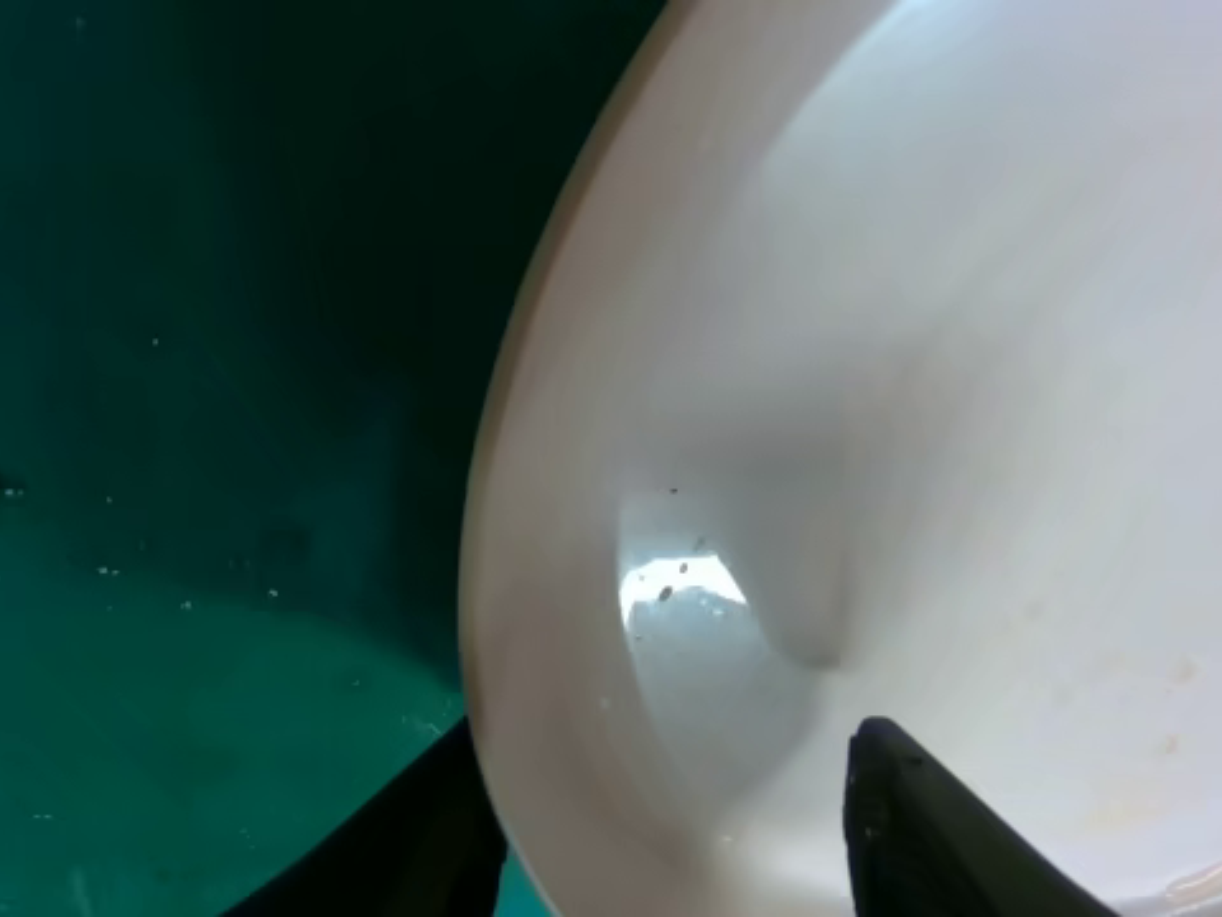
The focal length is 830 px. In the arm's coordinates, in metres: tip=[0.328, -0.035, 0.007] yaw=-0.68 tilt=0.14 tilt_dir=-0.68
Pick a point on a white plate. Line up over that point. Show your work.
White plate: at (1011, 383)
Spot straight below the gripper: (660, 682)
Error right in the image ≈ 0.040 m
Error up in the image ≈ 0.039 m
Image right, in the arm's axes = (cos(yaw), sin(yaw)) = (cos(-0.68), sin(-0.68)) = (0.778, -0.629)
Image up, in the arm's axes = (-sin(yaw), cos(yaw)) = (0.629, 0.778)
Move = error right * image right + error up * image up = 0.040 * (0.778, -0.629) + 0.039 * (0.629, 0.778) = (0.056, 0.005) m
New position = tip + move = (0.328, -0.035) + (0.056, 0.005) = (0.384, -0.030) m
Length of the move = sqrt(0.056^2 + 0.005^2) = 0.056 m
Lined up already (within 0.02 m)? 0.056 >= 0.02, so no
